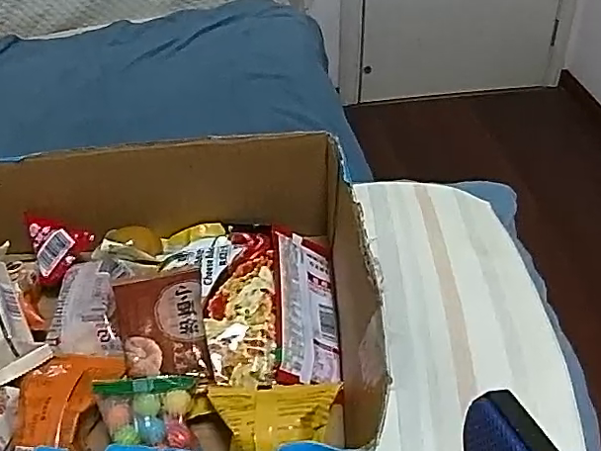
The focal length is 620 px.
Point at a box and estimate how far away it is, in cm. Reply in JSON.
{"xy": [290, 183], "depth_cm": 61.2}
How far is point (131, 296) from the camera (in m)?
0.556
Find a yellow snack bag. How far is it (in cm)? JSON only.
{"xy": [262, 414], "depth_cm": 45.9}
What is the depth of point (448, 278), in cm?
60.0
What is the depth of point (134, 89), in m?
1.692
